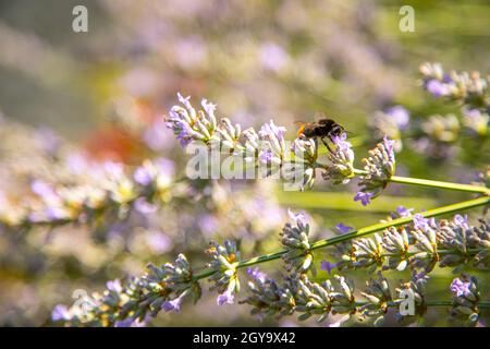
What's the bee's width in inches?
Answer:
0.3
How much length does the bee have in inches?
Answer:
0.5
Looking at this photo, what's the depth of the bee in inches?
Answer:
10.0
